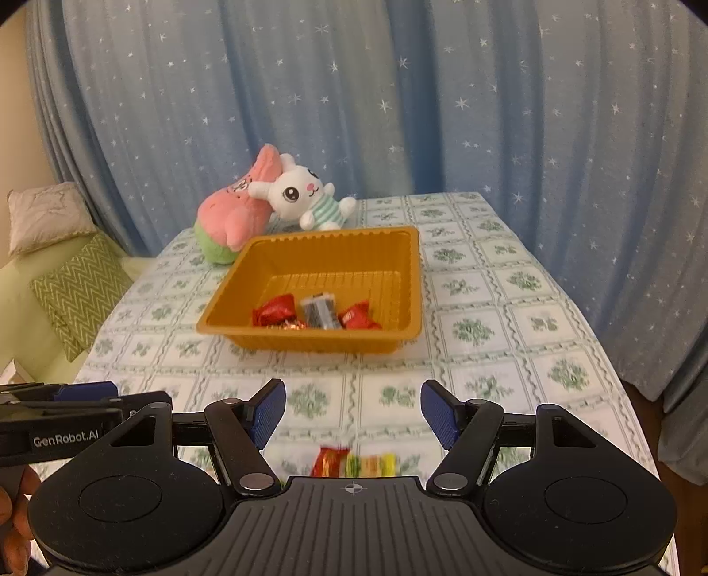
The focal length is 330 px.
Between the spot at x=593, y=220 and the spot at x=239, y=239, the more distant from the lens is the spot at x=593, y=220.
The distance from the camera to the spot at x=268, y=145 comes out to 55.2 cm.
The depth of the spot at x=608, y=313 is 83.2 cm.
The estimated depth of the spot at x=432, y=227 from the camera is 60.4 cm.
